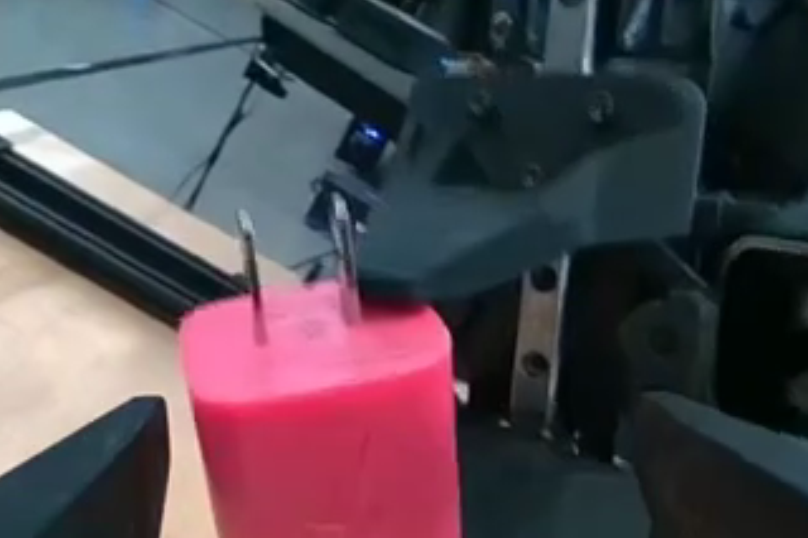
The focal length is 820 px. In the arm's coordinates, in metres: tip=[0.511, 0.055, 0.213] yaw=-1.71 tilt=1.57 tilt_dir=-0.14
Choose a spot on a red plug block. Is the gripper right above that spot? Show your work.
Red plug block: at (321, 458)
Going straight down, the gripper lands at: (397, 421)
Error right in the image ≈ -0.009 m
Error up in the image ≈ -0.010 m
Image right, in the arm's axes = (cos(yaw), sin(yaw)) = (cos(-1.71), sin(-1.71)) = (-0.139, -0.990)
Image up, in the arm's axes = (-sin(yaw), cos(yaw)) = (0.990, -0.139)
Move = error right * image right + error up * image up = -0.009 * (-0.139, -0.990) + (-0.010) * (0.990, -0.139) = (-0.009, 0.010) m
New position = tip + move = (0.511, 0.055) + (-0.009, 0.010) = (0.502, 0.065) m
Length of the move = sqrt((-0.009)^2 + 0.010^2) = 0.013 m
Lined up (within 0.02 m)? 0.013 < 0.02, so yes
